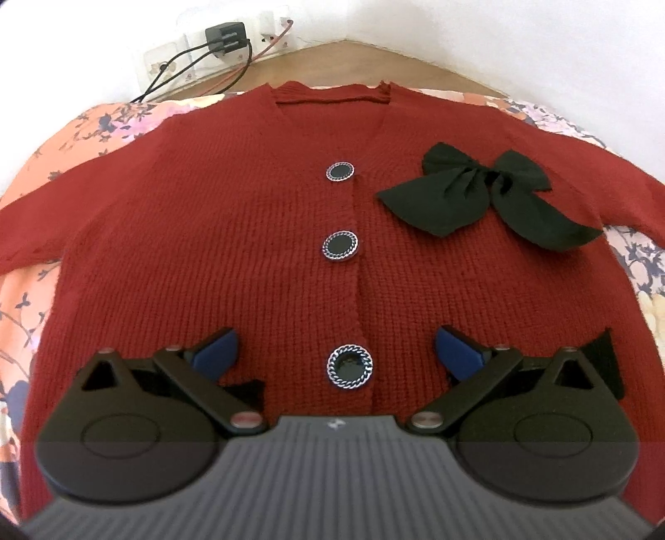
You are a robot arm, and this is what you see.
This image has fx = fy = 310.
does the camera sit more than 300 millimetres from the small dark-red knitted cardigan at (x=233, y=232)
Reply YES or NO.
NO.
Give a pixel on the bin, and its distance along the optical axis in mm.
Not in this picture.
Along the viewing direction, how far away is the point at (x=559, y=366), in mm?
70
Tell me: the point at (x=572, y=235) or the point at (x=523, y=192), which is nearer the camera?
point at (x=572, y=235)
